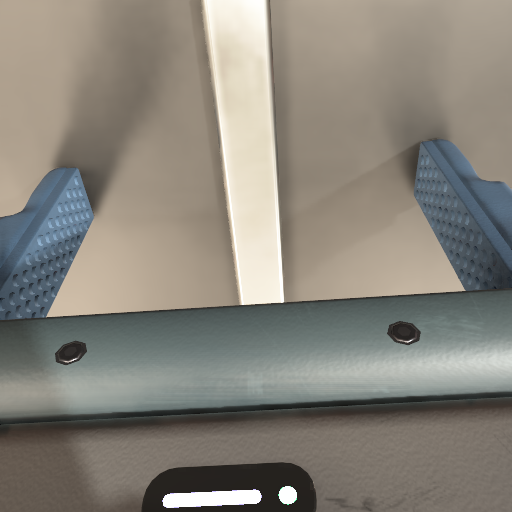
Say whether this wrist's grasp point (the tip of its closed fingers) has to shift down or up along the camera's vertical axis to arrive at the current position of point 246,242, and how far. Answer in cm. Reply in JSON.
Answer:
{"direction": "down", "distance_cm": 2.1}

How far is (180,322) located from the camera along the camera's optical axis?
7.7cm

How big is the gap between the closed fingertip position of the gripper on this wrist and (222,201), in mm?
12

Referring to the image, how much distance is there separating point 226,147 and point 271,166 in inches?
0.60

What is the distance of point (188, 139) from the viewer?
0.153m

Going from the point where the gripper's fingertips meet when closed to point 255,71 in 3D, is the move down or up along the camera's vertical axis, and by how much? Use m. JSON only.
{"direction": "up", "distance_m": 0.026}

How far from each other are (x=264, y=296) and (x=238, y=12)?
98 millimetres

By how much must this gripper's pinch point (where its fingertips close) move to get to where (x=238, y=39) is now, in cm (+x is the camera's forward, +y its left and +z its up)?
(-3.4, 0.2, 3.2)

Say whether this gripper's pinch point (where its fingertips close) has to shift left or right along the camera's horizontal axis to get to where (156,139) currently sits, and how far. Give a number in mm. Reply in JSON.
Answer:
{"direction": "left", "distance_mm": 29}

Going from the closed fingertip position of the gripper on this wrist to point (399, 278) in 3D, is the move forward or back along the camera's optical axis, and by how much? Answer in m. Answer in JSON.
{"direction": "forward", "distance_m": 0.026}

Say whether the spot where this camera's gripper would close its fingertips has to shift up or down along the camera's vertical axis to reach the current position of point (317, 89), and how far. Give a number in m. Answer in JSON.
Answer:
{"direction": "up", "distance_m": 0.025}

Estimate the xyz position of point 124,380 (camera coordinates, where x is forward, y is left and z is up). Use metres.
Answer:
(0.068, 0.019, -0.018)

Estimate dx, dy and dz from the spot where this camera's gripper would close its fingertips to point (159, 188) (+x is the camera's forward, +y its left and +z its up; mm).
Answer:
(2, 31, -2)

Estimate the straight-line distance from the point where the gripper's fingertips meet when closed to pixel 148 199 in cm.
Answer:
3.6

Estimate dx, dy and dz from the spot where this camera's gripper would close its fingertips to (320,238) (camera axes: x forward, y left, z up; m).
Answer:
(0.014, -0.026, -0.019)

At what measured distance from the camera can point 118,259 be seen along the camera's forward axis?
18.1cm

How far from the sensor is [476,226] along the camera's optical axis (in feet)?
0.380

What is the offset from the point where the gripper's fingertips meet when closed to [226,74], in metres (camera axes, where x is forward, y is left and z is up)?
(-0.029, 0.006, 0.025)

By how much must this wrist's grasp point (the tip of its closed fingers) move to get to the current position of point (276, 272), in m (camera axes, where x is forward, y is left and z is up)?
(0.013, -0.010, -0.031)

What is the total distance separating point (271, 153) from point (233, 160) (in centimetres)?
1.2
